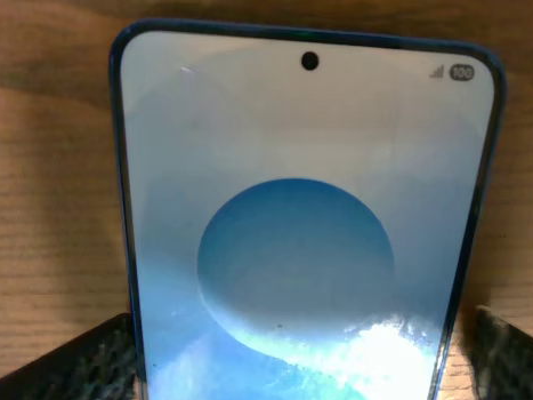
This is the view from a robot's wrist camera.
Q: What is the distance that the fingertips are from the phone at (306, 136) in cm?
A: 5.3
